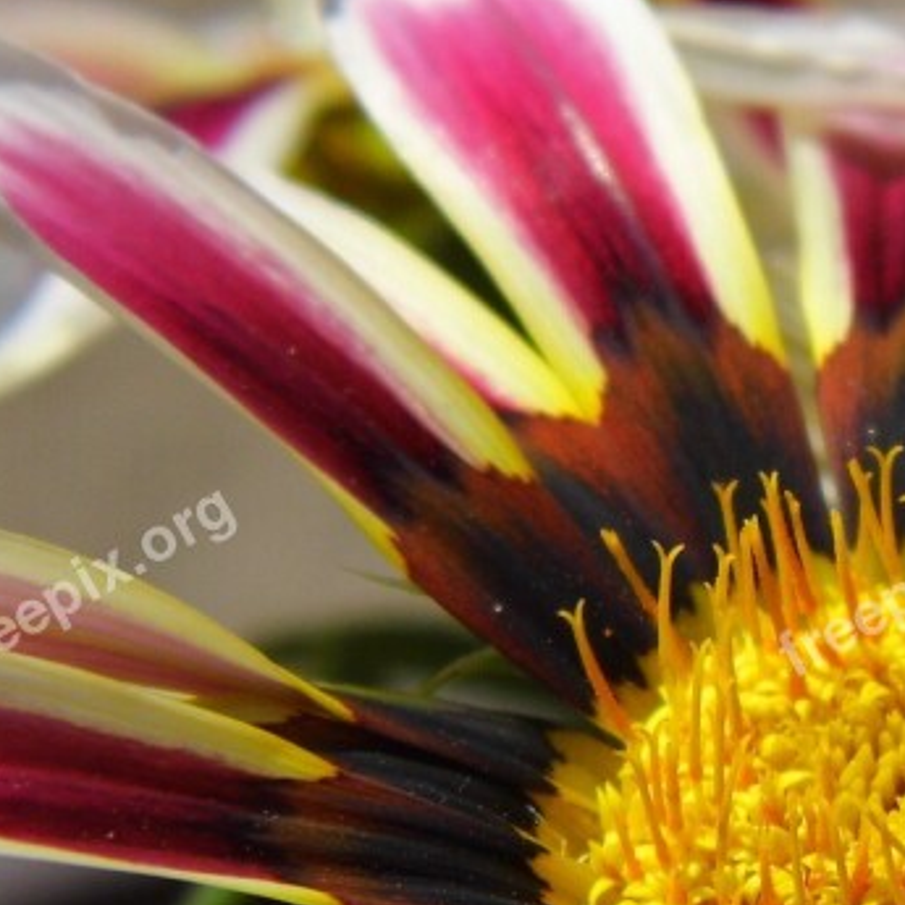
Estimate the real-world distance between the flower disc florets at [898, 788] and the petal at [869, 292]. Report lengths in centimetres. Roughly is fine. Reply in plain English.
The petal at [869, 292] lies at a distance from the flower disc florets at [898, 788] of about 2 centimetres.

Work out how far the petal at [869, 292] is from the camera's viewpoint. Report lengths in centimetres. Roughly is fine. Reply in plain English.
Measured from the camera, the petal at [869, 292] is 13 centimetres away.

